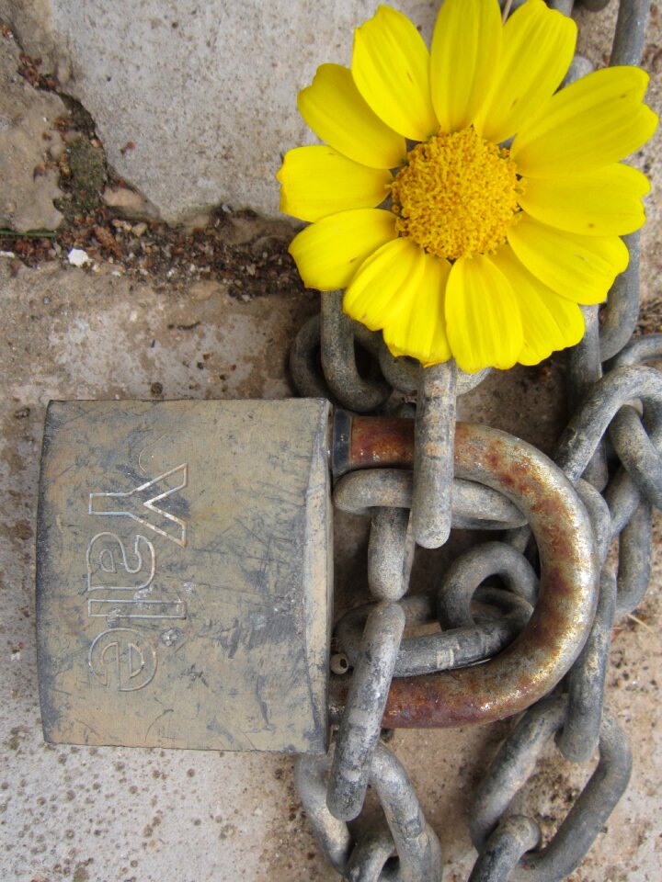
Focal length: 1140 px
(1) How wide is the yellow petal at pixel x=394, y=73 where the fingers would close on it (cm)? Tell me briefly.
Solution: The physical width of the yellow petal at pixel x=394, y=73 comes out to 1.0 cm.
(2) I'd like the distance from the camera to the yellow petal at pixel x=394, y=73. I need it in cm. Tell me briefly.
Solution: Measured from the camera, the yellow petal at pixel x=394, y=73 is 15.3 cm away.
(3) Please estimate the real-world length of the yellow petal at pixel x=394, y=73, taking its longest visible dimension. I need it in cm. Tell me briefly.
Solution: The estimate for the length of the yellow petal at pixel x=394, y=73 is 1.8 cm.
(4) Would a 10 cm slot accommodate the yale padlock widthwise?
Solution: yep
